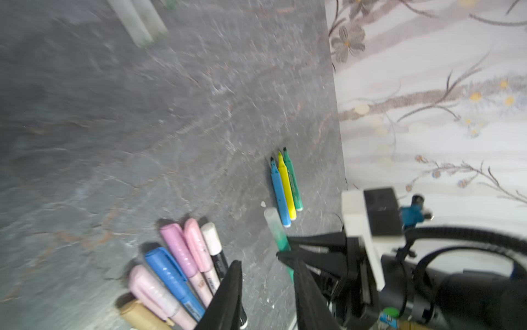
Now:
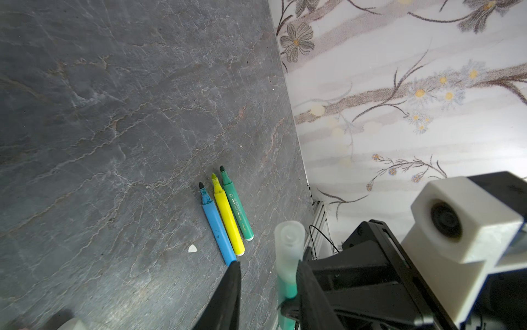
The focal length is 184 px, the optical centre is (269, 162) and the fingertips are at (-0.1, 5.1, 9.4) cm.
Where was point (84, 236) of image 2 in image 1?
[214, 176]
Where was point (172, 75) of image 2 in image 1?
[259, 75]
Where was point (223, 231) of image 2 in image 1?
[284, 197]
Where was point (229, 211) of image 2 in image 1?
[288, 183]
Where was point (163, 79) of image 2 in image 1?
[254, 77]
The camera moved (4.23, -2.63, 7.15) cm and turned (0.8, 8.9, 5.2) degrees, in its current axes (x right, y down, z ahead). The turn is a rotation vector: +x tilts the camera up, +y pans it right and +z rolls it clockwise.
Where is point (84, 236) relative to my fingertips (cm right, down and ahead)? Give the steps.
Same point in image 1: (214, 176)
Lens distortion: small
Corrected for the turn = (214, 176) rotated by (-0.8, -8.9, -5.2) degrees = (183, 186)
Parallax in x = 183 - 84 = 99 px
Pixels from centre = 183 - 269 = -86 px
Depth = (focal length * move right - pixels from centre * move ahead) / parallax = (184 * 4.23 - (-86) * 7.15) / 99 = (778.32 - (-614.9)) / 99 = 1393.22 / 99 = 14.1 cm
Right of the camera ~ -14.2 cm
Down from the camera ~ 5.2 cm
From the fingertips = (right, down, depth) - fingertips = (-14.2, 5.2, 14.1) - (-0.1, 5.1, 9.4) = (-14.1, 0.1, 4.7) cm
Would closing now pinch that exact spot? no
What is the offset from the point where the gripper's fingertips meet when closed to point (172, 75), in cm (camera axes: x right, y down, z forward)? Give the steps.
Same point in image 1: (259, 75)
Lens distortion: small
Corrected for the turn = (259, 75) rotated by (-0.8, -8.9, -5.2) degrees = (222, 79)
Parallax in x = 222 - 172 = 50 px
Pixels from centre = 222 - 269 = -47 px
Depth = (focal length * move right - pixels from centre * move ahead) / parallax = (184 * 4.23 - (-47) * 7.15) / 50 = (778.32 - (-336.05)) / 50 = 1114.37 / 50 = 22.3 cm
Right of the camera ~ -11.9 cm
Down from the camera ~ -9.8 cm
From the fingertips = (right, down, depth) - fingertips = (-11.9, -9.8, 22.3) - (-0.1, 5.1, 9.4) = (-11.8, -14.9, 12.9) cm
Would closing now pinch that exact spot? no
